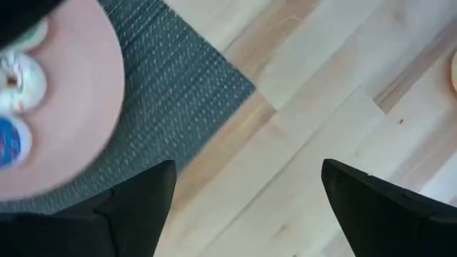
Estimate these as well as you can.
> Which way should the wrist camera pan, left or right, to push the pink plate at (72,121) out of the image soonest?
right
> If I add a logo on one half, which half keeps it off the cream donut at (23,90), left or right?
right
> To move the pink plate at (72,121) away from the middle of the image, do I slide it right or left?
left
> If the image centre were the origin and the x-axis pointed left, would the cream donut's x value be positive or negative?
positive
